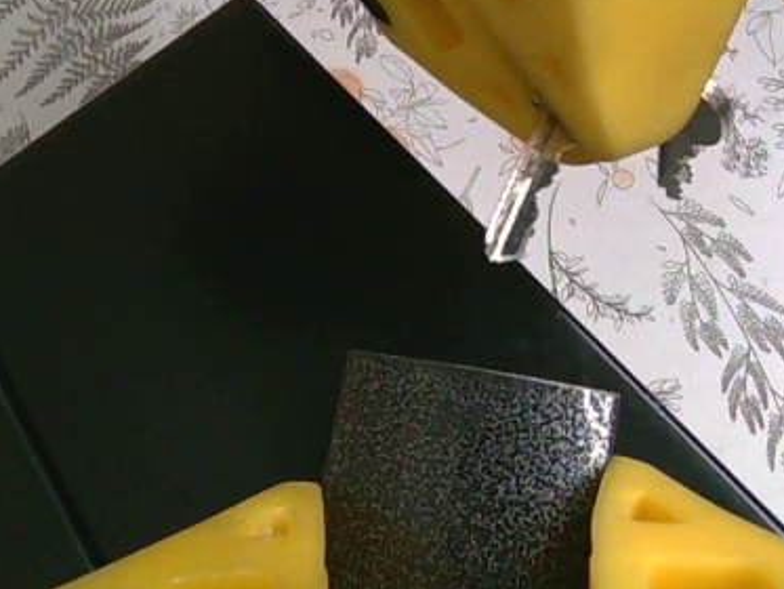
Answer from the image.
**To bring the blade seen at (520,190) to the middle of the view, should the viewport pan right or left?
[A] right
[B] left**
[A] right

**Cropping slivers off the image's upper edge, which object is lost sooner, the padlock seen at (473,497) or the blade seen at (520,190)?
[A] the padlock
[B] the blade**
[B] the blade

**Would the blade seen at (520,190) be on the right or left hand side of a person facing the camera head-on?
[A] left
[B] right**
[A] left

